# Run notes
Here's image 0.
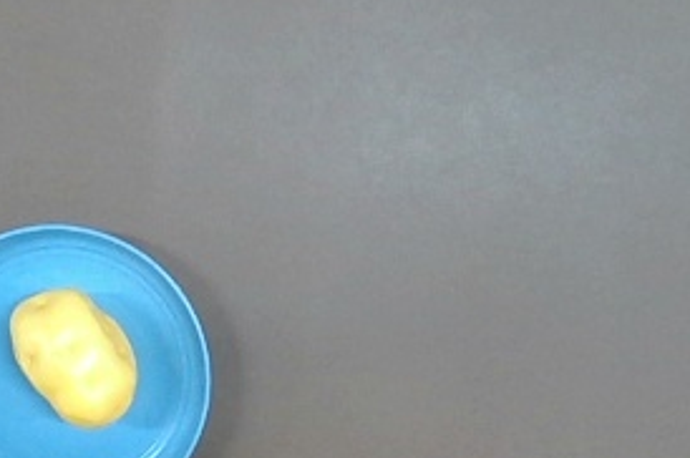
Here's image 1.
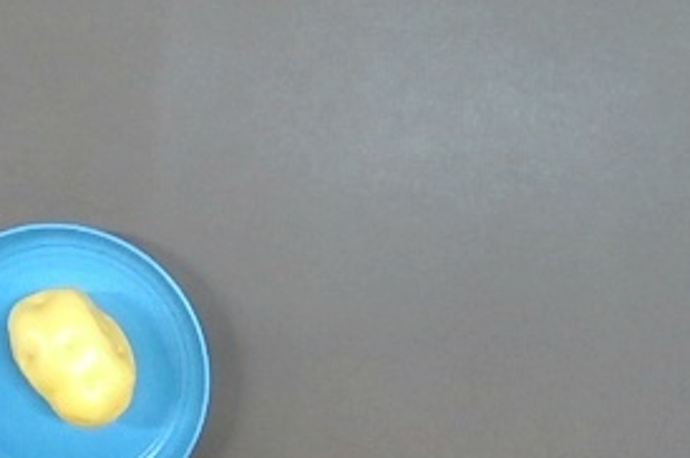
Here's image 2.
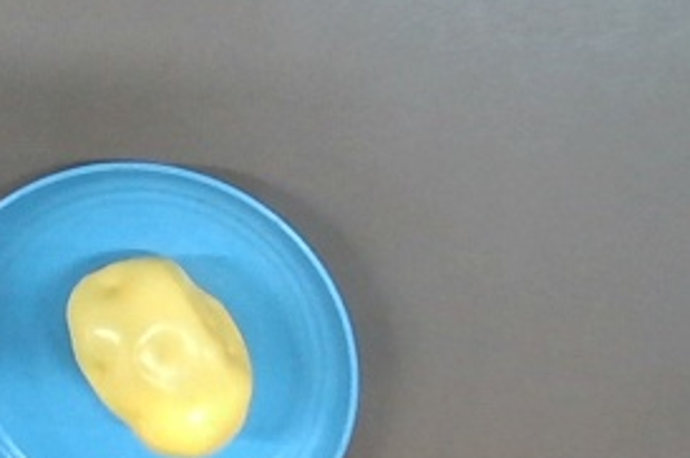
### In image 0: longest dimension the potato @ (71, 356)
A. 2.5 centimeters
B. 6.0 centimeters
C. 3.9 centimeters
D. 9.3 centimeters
D.

